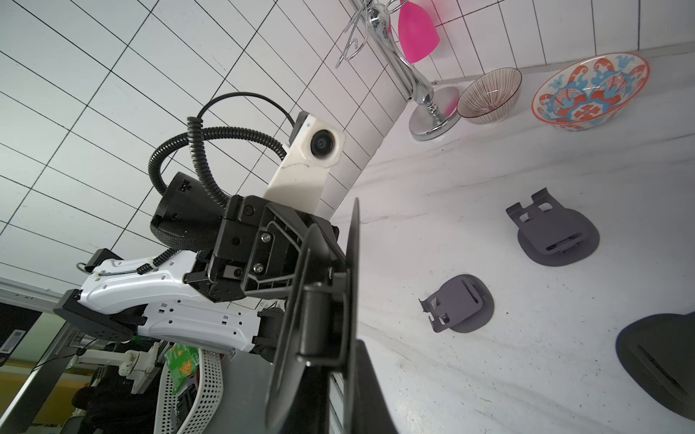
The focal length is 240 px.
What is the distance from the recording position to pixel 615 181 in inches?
13.08

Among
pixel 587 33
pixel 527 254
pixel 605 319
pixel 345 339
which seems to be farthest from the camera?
pixel 587 33

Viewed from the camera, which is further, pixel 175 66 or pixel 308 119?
pixel 175 66

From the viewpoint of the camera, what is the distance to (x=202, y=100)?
0.594m

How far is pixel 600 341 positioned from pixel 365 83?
76.2 cm

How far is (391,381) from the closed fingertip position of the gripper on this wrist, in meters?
0.387

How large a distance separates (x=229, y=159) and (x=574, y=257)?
71.7 cm

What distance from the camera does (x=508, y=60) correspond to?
21.69 inches

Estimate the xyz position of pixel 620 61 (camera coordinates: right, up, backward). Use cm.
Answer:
(41.0, 20.9, -35.1)

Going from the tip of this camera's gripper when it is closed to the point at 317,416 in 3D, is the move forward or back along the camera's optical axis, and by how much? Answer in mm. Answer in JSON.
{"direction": "back", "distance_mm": 35}

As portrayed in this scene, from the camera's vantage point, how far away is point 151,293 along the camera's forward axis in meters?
0.337

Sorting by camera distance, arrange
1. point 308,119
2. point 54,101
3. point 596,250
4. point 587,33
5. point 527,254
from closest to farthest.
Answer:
point 308,119, point 596,250, point 527,254, point 587,33, point 54,101

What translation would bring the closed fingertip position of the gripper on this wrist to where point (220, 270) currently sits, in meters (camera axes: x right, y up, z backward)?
(-0.086, 0.014, -0.084)

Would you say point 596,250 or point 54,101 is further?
point 54,101

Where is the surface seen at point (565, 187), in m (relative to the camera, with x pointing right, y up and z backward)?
(0.347, 0.042, -0.369)

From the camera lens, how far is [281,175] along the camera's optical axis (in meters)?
0.191

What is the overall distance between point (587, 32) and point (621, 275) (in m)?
0.399

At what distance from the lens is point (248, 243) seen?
182 millimetres

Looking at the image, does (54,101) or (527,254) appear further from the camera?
(54,101)

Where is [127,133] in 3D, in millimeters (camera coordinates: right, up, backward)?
(-471, 175, -544)

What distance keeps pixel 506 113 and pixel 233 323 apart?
648mm

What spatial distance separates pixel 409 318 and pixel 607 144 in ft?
1.277

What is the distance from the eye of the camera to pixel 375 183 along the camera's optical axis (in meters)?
0.700

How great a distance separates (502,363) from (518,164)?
0.312 metres

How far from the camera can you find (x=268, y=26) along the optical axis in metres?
0.615

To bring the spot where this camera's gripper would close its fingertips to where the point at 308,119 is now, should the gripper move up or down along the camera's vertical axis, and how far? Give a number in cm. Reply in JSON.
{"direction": "up", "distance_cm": 12.0}

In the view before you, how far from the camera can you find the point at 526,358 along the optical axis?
1.013ft
